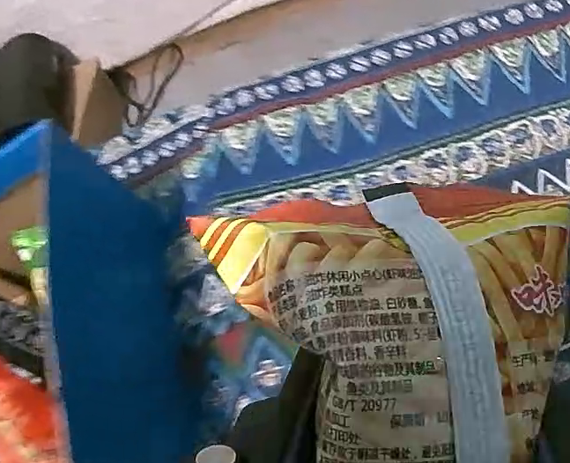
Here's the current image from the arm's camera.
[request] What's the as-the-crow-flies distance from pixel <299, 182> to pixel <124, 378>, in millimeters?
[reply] 144 mm.
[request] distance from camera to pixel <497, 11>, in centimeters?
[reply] 29.7 cm.
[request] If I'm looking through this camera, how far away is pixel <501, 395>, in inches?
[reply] 3.1 in.
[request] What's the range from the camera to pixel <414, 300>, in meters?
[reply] 0.085 m.
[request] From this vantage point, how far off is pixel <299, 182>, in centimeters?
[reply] 30.3 cm.
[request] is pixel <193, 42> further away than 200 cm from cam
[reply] No.
